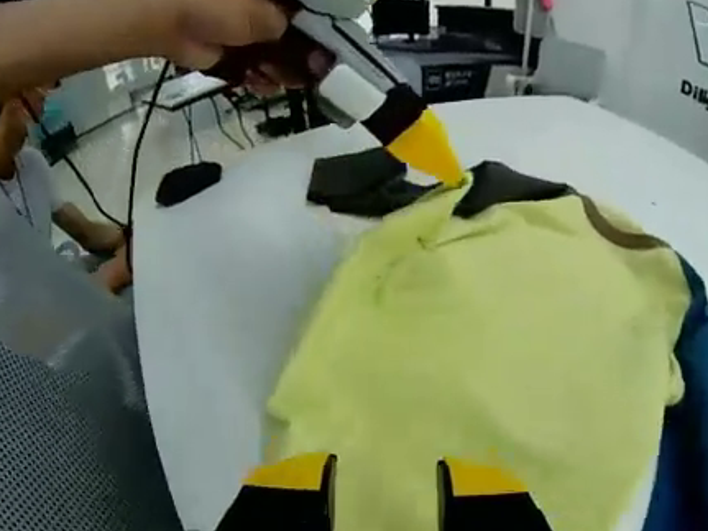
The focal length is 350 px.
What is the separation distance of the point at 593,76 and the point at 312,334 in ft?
7.97

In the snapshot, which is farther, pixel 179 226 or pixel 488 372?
pixel 179 226

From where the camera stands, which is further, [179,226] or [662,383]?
[179,226]

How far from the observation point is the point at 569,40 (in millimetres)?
1680

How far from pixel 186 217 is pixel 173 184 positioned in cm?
7.0

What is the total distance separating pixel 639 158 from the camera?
0.48m

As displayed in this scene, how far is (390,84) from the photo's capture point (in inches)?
6.63

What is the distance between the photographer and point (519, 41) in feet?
6.35

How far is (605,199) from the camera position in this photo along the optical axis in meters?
0.35

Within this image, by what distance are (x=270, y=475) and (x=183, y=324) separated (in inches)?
7.76

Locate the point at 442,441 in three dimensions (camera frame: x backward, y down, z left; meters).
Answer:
(-0.160, 0.091, -0.046)

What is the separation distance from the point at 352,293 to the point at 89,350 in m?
0.21

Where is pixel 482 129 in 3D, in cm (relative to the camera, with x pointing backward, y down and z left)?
(-54.3, -24.2, -21.8)

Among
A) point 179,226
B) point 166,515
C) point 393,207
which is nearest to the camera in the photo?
point 166,515

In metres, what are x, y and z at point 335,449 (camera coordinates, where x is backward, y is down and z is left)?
(-0.163, 0.096, 0.011)

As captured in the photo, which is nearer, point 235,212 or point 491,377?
point 491,377

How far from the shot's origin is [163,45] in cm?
15.6

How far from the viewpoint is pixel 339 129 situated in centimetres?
56.8

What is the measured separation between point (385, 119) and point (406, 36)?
3.01m

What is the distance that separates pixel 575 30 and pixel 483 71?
79.2 centimetres

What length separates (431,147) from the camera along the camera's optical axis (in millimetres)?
178

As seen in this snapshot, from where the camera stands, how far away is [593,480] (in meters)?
0.12

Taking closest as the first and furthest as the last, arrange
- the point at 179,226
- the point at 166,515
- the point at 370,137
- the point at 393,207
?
the point at 166,515, the point at 393,207, the point at 179,226, the point at 370,137
